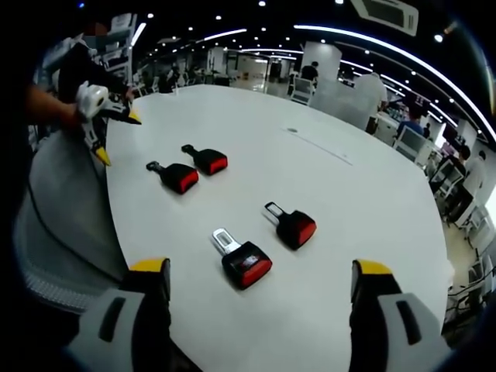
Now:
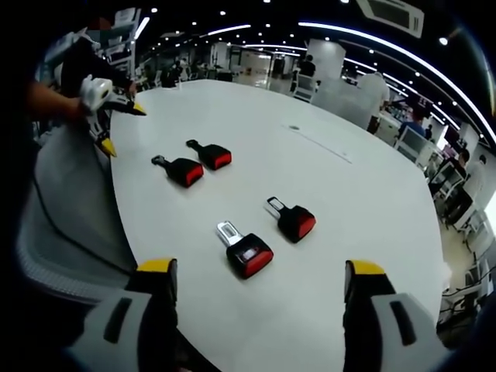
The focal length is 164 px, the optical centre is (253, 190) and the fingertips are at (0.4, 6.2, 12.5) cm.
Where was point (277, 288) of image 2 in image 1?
[278, 297]
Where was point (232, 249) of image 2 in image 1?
[228, 258]
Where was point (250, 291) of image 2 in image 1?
[248, 301]
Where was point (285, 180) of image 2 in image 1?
[283, 184]
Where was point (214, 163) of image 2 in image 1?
[209, 168]
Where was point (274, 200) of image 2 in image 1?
[272, 205]
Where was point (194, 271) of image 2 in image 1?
[189, 280]
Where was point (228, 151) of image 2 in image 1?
[224, 155]
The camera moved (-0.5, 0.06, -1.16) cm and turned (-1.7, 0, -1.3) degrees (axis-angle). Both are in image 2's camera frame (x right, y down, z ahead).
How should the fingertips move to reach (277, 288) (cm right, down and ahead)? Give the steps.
In image 1: (278, 297)
Lens distortion: too large to triangulate
Estimated depth: about 18.4 cm
Right of the camera: about 3.2 cm
Down from the camera: about 12.8 cm
From the fingertips = (right, down, depth) - fingertips = (3.2, 12.8, 18.4) - (0.4, 6.2, 12.5) = (2.8, 6.6, 5.9) cm
Would the fingertips close on that exact spot? no
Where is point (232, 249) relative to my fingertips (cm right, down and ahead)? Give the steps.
In image 1: (228, 258)
Lens distortion: small
Without the rotation = (228, 258) rotated by (1.7, 0, 1.3) degrees = (227, 252)
Shift in x = 227 - 232 = -5 px, too small to triangulate
Estimated depth: about 19.7 cm
Right of the camera: about -2.6 cm
Down from the camera: about 7.4 cm
From the fingertips = (right, down, depth) - fingertips = (-2.6, 7.4, 19.7) - (0.4, 6.2, 12.5) = (-3.0, 1.2, 7.2) cm
Would the fingertips close on that exact spot? no
